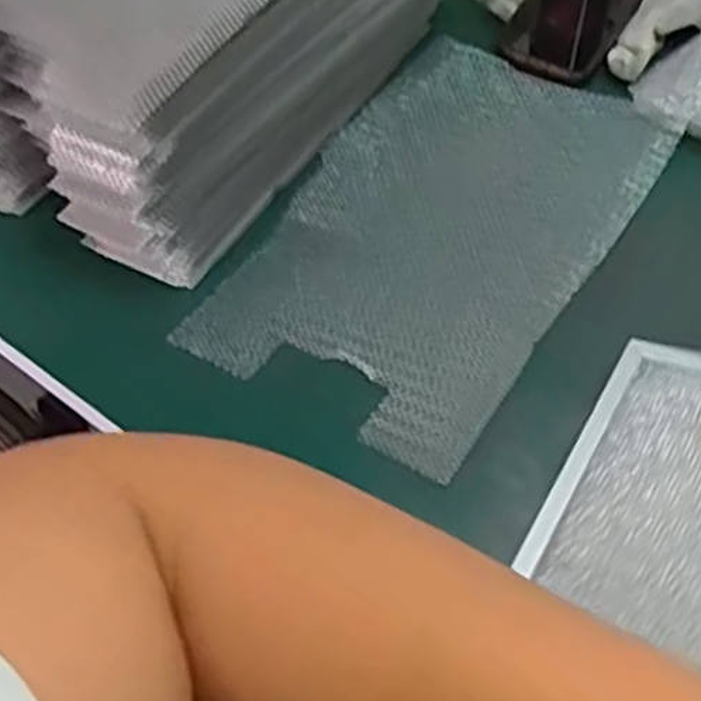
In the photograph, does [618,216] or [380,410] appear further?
[618,216]

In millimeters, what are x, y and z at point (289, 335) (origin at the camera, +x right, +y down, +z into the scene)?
(-36, -8, 590)

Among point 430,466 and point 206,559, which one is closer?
point 206,559

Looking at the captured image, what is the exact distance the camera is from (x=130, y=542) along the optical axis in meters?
0.27

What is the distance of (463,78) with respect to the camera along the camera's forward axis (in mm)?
705

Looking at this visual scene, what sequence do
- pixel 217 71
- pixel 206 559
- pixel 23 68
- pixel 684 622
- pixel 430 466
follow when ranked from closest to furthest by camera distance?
1. pixel 206 559
2. pixel 684 622
3. pixel 430 466
4. pixel 217 71
5. pixel 23 68

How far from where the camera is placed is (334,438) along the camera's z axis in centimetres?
54.8

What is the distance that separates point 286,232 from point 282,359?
0.10 m

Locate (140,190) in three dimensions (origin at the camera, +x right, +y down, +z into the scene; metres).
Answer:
(-0.119, -0.090, 0.571)

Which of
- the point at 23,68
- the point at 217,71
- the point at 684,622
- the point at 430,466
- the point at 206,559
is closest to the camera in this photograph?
the point at 206,559

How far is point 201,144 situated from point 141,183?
0.145 ft

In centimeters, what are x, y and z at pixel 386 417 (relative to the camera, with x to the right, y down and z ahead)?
(2.1, 3.9, 54.9)

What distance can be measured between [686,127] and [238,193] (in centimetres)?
30.6

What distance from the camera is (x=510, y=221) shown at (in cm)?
61.8

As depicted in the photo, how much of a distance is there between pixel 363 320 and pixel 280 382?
0.215ft

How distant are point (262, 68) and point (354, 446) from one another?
0.800ft

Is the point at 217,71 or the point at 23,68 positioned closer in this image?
the point at 217,71

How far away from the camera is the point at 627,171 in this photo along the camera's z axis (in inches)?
24.86

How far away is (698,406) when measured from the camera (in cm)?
52.7

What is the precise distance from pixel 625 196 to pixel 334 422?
0.814ft

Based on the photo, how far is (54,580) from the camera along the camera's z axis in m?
0.26

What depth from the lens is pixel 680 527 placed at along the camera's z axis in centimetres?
47.8

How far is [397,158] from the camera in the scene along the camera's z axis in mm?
658
